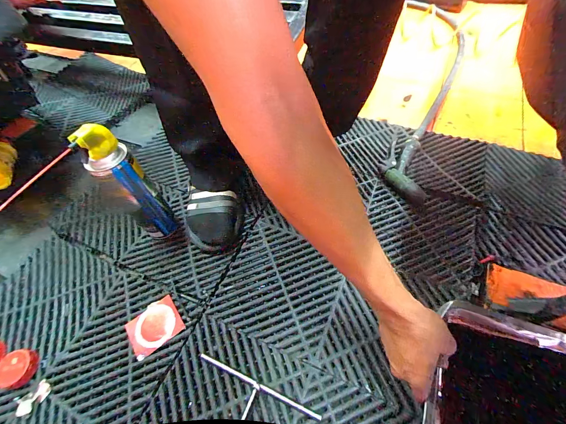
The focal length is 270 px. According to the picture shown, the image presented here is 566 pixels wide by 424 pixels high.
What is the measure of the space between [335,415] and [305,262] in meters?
0.238

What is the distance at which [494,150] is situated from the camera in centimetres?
61.7

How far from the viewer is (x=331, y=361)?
41.5 centimetres

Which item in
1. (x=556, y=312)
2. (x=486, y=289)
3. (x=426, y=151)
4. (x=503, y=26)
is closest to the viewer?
(x=556, y=312)

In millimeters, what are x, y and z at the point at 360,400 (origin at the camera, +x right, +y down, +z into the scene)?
(112, 273, 386)

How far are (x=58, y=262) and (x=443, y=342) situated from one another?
26.79 inches

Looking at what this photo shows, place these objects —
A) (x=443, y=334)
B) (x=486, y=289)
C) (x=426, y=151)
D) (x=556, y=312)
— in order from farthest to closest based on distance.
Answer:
1. (x=426, y=151)
2. (x=486, y=289)
3. (x=556, y=312)
4. (x=443, y=334)

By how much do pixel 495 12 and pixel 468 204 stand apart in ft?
2.782

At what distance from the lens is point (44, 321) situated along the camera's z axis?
0.500 meters

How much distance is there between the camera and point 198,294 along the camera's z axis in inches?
19.42

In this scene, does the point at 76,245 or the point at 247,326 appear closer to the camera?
the point at 247,326

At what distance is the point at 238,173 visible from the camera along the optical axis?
0.554m

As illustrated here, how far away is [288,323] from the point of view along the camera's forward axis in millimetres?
454

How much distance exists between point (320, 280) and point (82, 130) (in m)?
0.432

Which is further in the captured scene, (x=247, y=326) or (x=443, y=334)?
(x=247, y=326)

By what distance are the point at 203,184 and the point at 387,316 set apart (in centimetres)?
41.5

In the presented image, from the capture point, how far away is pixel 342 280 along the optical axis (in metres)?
0.483

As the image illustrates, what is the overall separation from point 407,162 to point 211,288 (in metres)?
0.489

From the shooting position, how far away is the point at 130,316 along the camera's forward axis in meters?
0.480

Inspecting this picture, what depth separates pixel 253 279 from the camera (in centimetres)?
50.3

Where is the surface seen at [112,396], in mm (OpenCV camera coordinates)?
(-259, 282, 416)

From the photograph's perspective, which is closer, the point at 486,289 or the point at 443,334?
the point at 443,334

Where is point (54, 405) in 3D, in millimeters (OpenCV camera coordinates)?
(-348, 295, 418)
